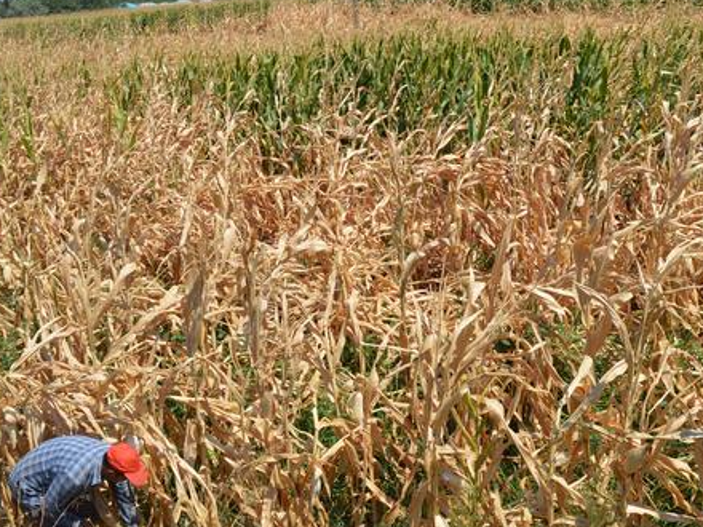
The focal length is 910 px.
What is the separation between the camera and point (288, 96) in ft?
25.3

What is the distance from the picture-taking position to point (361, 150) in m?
5.95

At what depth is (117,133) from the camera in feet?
21.9

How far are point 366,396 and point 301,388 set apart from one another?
0.45m

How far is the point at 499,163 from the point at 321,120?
1.49m

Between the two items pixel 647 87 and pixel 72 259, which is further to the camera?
pixel 647 87

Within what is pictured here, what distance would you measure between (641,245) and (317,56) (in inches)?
205

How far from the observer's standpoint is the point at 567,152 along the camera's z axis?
21.2ft

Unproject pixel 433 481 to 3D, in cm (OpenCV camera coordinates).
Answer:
(29, 75, 317)

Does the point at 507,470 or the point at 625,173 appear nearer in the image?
the point at 507,470

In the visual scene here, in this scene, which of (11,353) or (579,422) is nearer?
(579,422)

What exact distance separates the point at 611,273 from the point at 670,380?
0.54 m

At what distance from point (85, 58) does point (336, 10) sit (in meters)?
14.7

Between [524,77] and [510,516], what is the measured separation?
485 cm

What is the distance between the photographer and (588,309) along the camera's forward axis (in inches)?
141

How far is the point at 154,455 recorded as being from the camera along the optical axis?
11.9ft

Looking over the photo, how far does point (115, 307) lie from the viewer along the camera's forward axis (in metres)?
4.32

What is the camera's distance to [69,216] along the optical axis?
6.17 meters

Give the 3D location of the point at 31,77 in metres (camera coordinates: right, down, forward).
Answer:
(-3.52, -2.05, 10.10)

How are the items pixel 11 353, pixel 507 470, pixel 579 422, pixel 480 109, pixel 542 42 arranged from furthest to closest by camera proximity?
pixel 542 42, pixel 480 109, pixel 11 353, pixel 507 470, pixel 579 422

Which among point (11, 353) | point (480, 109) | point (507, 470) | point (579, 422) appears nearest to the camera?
point (579, 422)

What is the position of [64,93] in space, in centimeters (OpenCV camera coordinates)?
(-270, -160, 864)

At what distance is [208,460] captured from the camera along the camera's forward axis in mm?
3812
